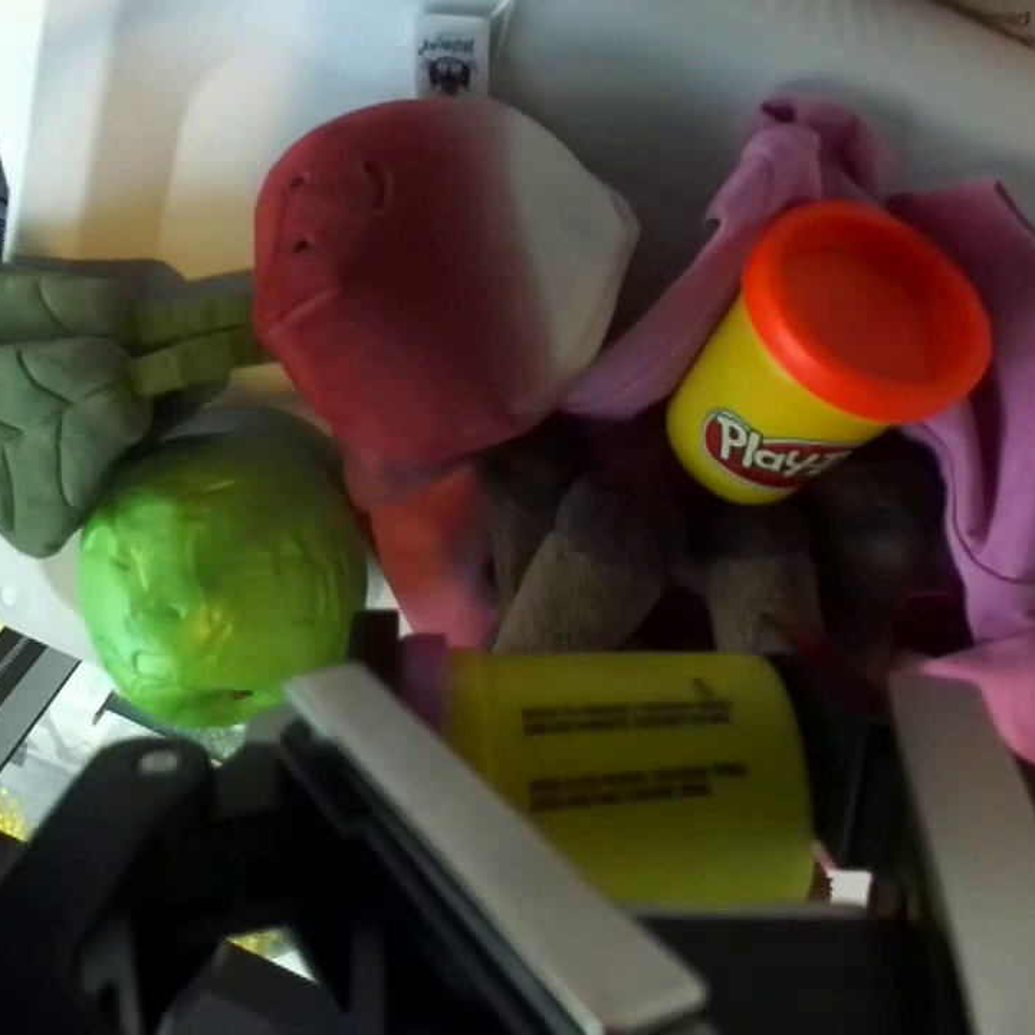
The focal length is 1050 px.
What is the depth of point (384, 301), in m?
0.20
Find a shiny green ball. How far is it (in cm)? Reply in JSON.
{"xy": [226, 577], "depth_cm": 25.7}
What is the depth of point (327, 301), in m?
0.20
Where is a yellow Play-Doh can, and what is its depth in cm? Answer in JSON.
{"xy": [628, 776], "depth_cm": 13.1}
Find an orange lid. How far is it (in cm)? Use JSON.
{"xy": [864, 309], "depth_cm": 21.0}
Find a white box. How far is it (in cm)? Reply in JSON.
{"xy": [702, 128], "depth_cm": 23.0}
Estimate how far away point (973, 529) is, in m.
0.23
